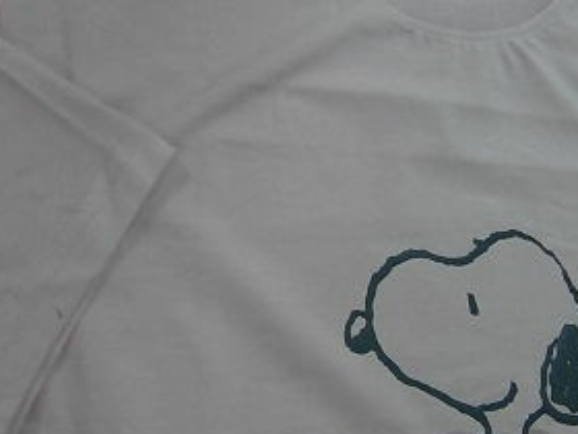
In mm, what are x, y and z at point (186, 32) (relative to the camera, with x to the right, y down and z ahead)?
(-39, -70, 360)

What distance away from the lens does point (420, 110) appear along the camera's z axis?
0.404 metres

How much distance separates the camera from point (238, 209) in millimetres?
351

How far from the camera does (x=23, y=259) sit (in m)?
0.308

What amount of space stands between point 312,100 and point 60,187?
4.36 inches

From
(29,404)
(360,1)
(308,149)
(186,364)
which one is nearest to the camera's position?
(29,404)

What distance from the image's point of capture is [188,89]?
0.354 metres

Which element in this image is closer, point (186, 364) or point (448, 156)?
point (186, 364)

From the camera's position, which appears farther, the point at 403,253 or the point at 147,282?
the point at 403,253

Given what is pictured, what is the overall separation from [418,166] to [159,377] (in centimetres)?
14.2

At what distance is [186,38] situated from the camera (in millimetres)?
359

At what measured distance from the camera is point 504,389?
387mm

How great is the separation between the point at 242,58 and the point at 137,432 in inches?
5.77

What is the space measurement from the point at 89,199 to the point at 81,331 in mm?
46

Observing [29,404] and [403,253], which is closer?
[29,404]

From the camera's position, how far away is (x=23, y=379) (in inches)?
11.77

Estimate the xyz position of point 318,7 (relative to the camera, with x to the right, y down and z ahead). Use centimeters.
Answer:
(1.2, -8.6, 39.3)

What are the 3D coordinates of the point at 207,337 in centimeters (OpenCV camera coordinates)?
(-2.8, 4.2, 33.2)

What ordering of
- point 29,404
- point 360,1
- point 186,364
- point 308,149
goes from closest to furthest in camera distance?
1. point 29,404
2. point 186,364
3. point 308,149
4. point 360,1

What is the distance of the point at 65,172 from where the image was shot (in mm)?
323

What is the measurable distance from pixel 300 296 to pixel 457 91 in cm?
12.4

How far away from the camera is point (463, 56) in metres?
0.423

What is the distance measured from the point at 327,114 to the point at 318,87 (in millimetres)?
11
